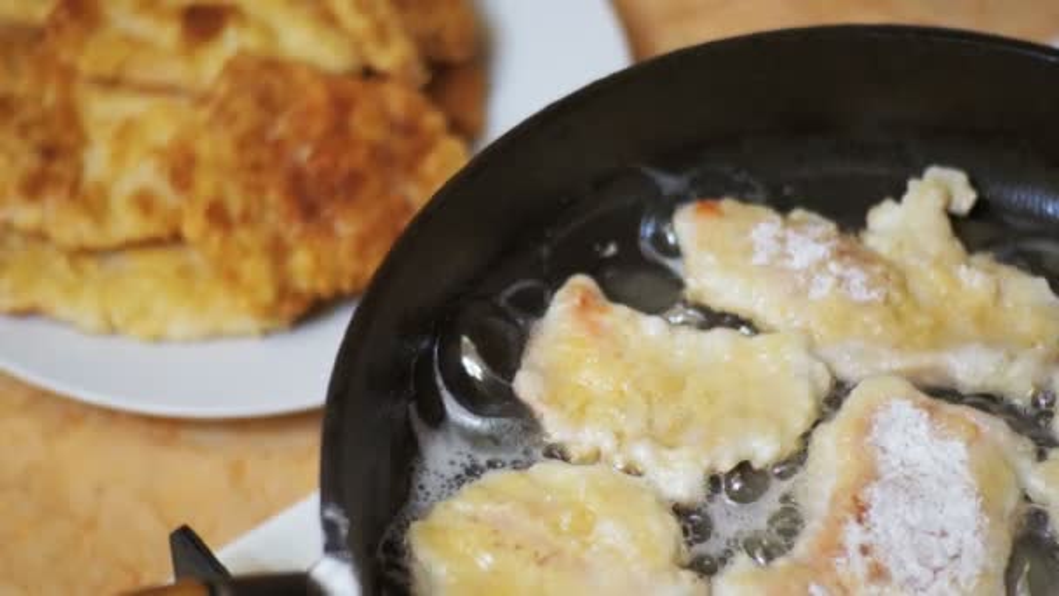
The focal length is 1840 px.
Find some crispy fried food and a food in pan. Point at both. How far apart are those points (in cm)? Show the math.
Crispy fried food: at (310, 173), depth: about 62.6 cm
Food in pan: at (880, 290), depth: about 51.0 cm
Gap in the image plane: about 17.6 cm
Depth gap = 62.6 - 51.0 = 11.6 cm
Straight-line distance = sqrt(gap in the image plane^2 + depth gap^2) = sqrt(17.6^2 + 11.6^2) = 21.1 cm
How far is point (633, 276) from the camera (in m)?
0.531
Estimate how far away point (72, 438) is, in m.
0.613
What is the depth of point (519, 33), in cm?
70.4
